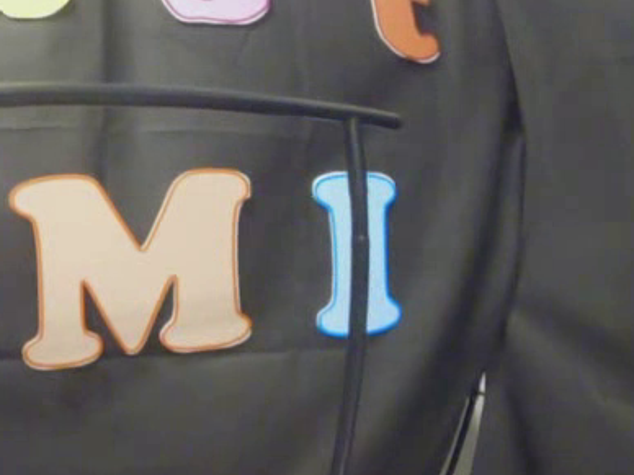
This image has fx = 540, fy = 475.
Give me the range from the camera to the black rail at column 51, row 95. about 29.6 cm
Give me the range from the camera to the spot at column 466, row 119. about 97.6 cm
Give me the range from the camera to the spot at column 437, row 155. about 95.3 cm
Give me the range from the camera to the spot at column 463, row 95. about 98.1 cm
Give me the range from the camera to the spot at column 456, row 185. about 95.6 cm
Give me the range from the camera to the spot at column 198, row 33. about 79.0 cm
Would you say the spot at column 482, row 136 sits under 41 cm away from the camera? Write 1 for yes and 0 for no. 0
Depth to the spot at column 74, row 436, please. about 66.1 cm
